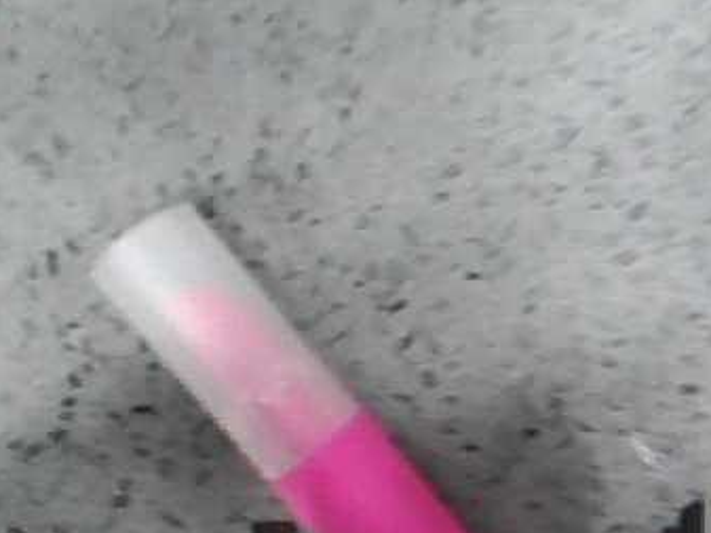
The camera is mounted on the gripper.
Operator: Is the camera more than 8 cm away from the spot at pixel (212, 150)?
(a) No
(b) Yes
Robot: (b) Yes
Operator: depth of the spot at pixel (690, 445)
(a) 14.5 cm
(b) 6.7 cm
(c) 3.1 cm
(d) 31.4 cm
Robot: (a) 14.5 cm
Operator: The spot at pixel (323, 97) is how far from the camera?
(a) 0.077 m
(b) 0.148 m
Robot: (b) 0.148 m
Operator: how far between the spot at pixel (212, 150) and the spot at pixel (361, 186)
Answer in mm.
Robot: 21 mm
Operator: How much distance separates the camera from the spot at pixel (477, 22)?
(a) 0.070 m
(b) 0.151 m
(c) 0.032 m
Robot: (b) 0.151 m
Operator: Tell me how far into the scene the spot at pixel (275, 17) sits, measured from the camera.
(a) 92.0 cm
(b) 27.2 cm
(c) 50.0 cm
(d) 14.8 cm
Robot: (d) 14.8 cm
